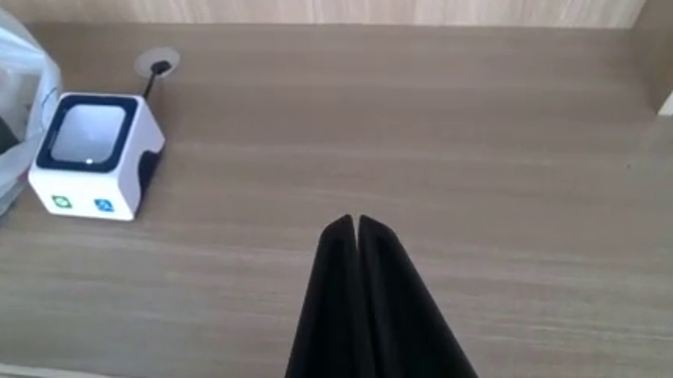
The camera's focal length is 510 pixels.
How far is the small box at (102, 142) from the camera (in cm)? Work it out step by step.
True span ≈ 12.4 cm
Endpoints: (75, 215), (121, 95)
Span in pixels = √((121 - 75)² + (215 - 95)²) = 129 px
Depth = focal length × true span / span in pixels = 510 × 12.4 / 129 = 49.0 cm
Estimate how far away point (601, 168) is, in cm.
49.5
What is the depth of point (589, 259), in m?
0.45
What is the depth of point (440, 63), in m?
0.59
